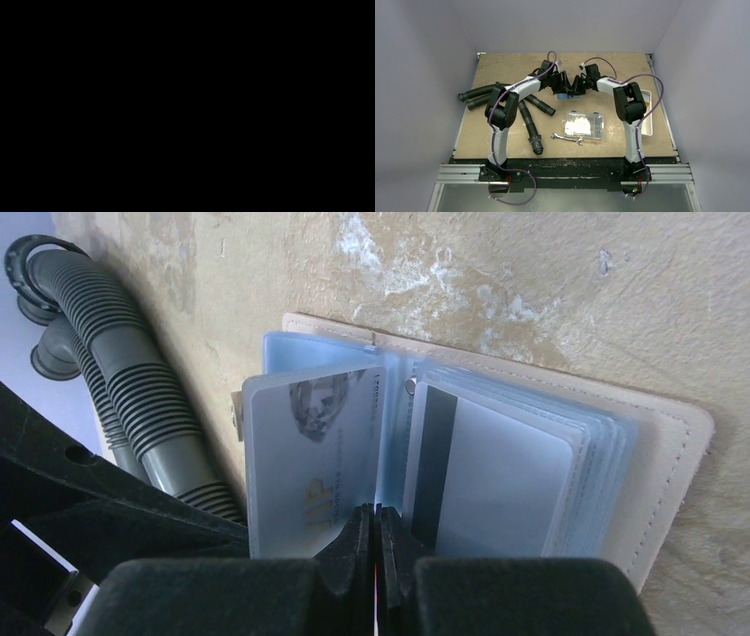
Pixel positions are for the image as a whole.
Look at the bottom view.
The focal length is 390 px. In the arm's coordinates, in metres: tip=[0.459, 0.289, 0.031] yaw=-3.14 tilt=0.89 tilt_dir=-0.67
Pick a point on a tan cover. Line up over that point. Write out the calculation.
Tan cover: pixel (673, 441)
Where the gripper would land: (403, 508)
Offset right in the image ≈ 0.084 m
Offset up in the image ≈ 0.044 m
Image right, in the arm's axes = (cos(yaw), sin(yaw)) = (cos(-3.14), sin(-3.14)) = (-1.000, -0.002)
Image up, in the arm's axes = (-sin(yaw), cos(yaw)) = (0.002, -1.000)
Move = offset right × image right + offset up × image up = 0.084 × (-1.000, -0.002) + 0.044 × (0.002, -1.000) = (-0.084, -0.044) m
Goal = tip + move = (0.459, 0.289) + (-0.084, -0.044) = (0.375, 0.245) m
Length of the move = √((-0.084)² + (-0.044)²) = 0.095 m
Lined up already (within 0.02 m)? 0.095 ≥ 0.02, so no
